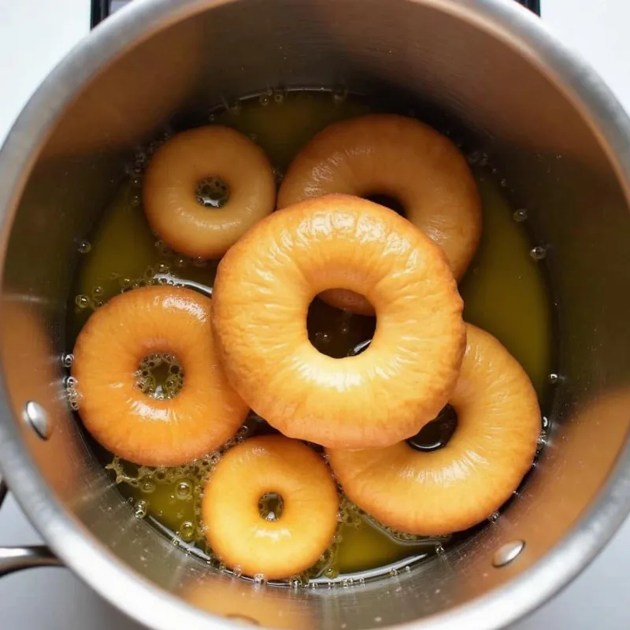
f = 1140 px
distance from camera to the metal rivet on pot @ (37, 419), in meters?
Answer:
0.39 meters
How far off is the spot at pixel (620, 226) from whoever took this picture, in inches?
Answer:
15 inches
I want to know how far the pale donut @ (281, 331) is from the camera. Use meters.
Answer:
0.40 meters
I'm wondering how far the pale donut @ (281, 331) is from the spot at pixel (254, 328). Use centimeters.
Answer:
1 centimeter
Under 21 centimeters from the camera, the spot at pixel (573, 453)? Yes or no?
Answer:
No
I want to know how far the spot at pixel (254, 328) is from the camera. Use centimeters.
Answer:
40 centimeters
